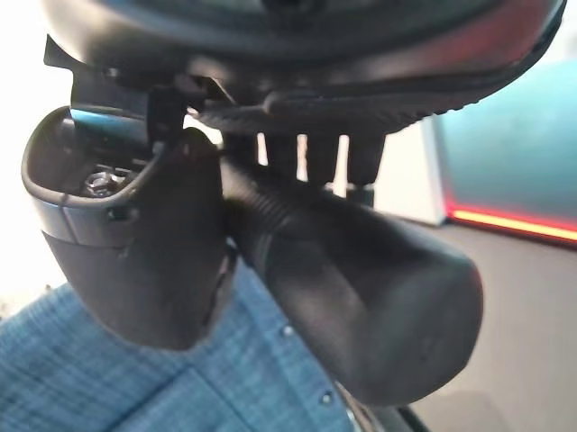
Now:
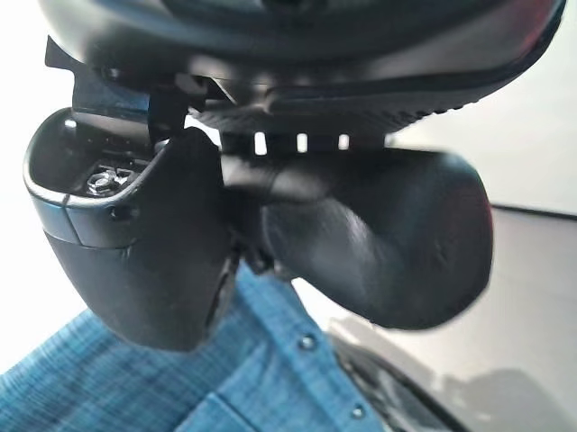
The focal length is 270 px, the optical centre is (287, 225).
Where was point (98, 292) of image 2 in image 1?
on the gripper
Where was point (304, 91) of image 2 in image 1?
on the gripper
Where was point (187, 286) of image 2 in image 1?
on the gripper
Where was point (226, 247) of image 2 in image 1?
on the gripper
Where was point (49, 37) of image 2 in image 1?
on the gripper
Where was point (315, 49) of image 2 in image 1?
on the gripper
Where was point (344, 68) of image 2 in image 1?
on the gripper
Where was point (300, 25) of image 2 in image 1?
on the gripper
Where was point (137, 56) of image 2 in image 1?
on the gripper
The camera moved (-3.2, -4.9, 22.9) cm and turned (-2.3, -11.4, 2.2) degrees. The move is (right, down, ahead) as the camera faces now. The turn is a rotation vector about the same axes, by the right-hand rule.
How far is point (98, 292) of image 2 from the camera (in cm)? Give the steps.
Match in image 1: it moves with the camera, so can't triangulate
Depth ≈ 7.1 cm
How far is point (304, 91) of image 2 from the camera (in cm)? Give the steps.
Match in image 1: it moves with the camera, so can't triangulate
Depth ≈ 5.3 cm
